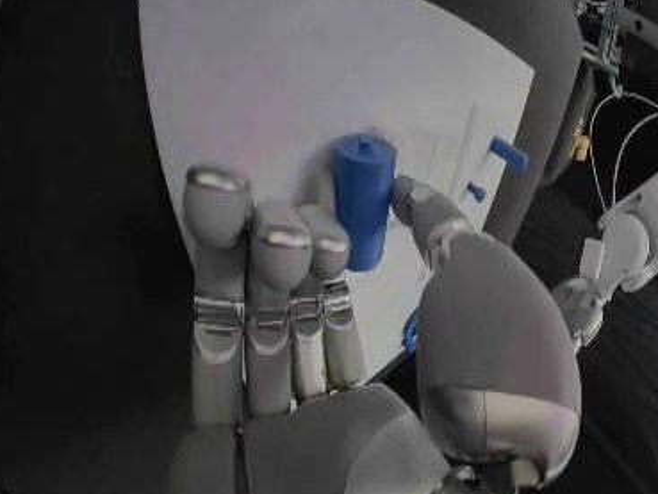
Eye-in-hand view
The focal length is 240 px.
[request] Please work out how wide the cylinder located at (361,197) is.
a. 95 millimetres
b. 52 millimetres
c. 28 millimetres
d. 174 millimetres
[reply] c.
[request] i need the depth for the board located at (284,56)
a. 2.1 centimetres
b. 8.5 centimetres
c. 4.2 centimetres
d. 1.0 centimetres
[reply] b.
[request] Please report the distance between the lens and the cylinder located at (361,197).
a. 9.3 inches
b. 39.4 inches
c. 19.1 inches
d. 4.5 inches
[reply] d.
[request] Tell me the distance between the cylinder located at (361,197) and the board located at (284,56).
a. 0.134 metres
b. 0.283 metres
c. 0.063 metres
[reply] c.
